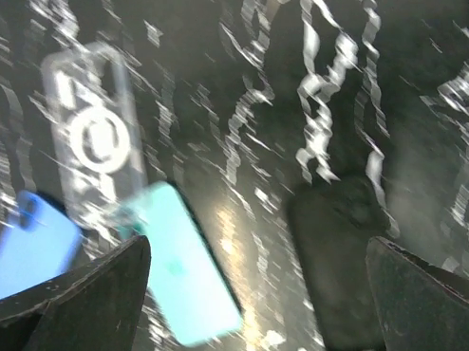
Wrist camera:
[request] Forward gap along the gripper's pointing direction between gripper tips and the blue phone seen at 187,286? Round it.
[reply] 0.08 m
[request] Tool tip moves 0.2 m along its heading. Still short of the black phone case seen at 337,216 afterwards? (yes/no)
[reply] no
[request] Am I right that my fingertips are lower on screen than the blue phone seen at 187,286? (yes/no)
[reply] no
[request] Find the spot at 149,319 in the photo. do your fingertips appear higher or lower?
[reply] higher
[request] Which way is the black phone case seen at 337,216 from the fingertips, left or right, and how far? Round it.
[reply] right: 0.06 m
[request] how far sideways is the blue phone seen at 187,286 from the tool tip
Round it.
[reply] left: 0.07 m
